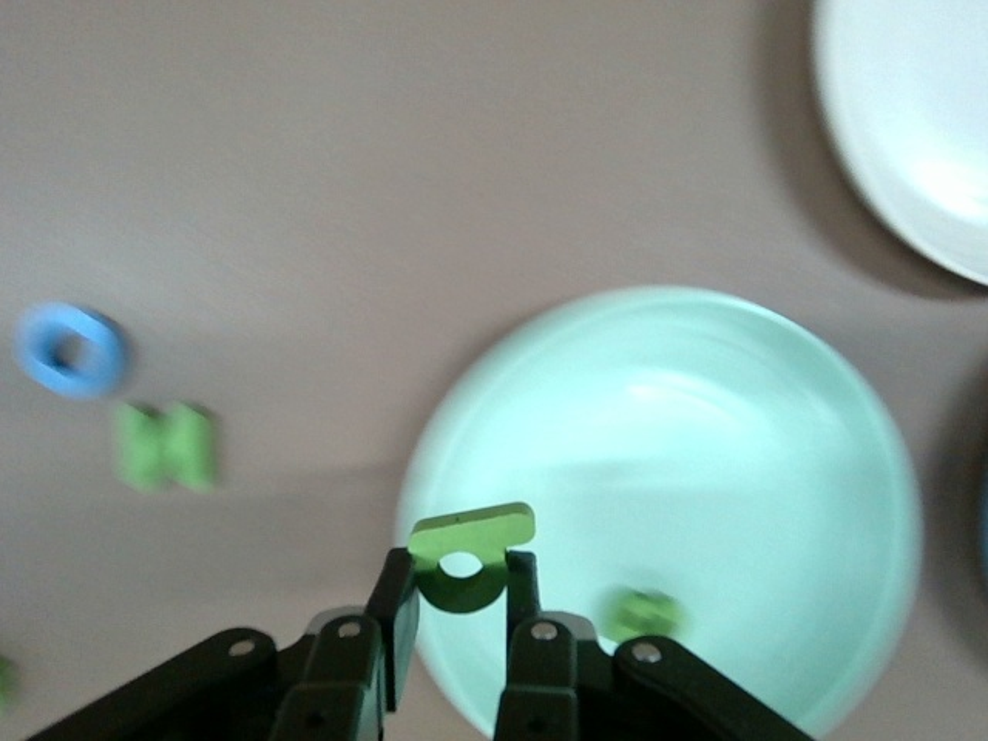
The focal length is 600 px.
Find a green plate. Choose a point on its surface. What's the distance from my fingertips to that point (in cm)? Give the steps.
Where the fingertips would meet: at (461, 603), depth ≈ 16.4 cm
Green plate: at (698, 454), depth ≈ 24.5 cm
Forward = object depth - fingertip depth = 24.5 - 16.4 = 8.1 cm
Right of the fingertips ≈ 9.2 cm
Down from the fingertips ≈ -3.0 cm
Distance = √(forward² + right² + down²) = √(8.1² + 9.2² + (-3.0)²) = 12.6 cm
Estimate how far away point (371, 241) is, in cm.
23.5
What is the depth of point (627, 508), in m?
0.245
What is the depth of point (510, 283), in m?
0.240
